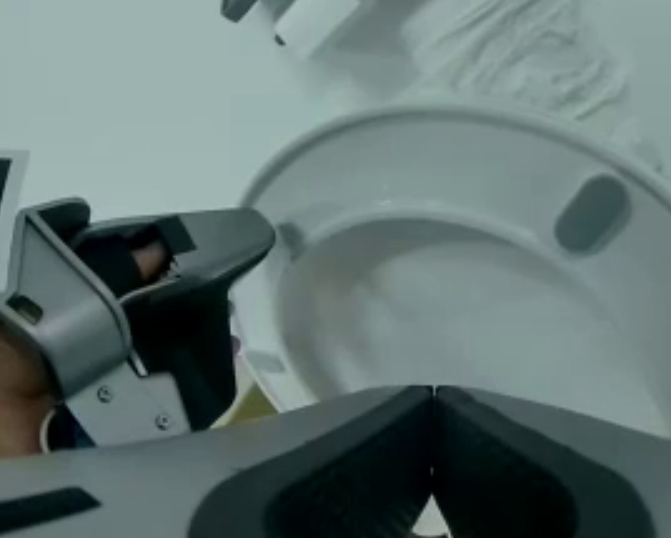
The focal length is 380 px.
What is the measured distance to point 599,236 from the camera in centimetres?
15.7

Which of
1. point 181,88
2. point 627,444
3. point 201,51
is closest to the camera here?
point 627,444

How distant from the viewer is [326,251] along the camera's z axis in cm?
25.4

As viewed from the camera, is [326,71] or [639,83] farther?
[326,71]

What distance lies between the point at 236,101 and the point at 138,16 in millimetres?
229

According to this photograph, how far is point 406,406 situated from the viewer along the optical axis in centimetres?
10.0

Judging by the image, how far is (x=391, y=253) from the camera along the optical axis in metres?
0.229

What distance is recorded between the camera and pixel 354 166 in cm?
21.0

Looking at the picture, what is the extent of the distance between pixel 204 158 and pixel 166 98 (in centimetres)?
11.9

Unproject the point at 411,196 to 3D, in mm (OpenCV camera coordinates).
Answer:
(41, -39, 201)

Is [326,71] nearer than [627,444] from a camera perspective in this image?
No

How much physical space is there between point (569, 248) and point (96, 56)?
806mm

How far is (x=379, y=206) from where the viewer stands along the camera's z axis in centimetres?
21.5

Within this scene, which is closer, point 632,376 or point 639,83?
point 632,376

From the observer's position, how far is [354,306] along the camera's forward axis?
27.0 centimetres

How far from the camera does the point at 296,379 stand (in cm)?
34.3

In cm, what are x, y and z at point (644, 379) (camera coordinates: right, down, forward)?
(18.0, 7.5, 18.0)

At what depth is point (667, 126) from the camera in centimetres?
32.2

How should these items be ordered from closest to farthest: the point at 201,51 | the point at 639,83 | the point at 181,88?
1. the point at 639,83
2. the point at 201,51
3. the point at 181,88

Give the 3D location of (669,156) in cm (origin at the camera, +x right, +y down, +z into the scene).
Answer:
(41.2, -13.1, 34.0)

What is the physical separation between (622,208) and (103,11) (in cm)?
79.0

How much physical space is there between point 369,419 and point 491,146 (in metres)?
0.137

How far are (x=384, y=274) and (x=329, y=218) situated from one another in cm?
4.9
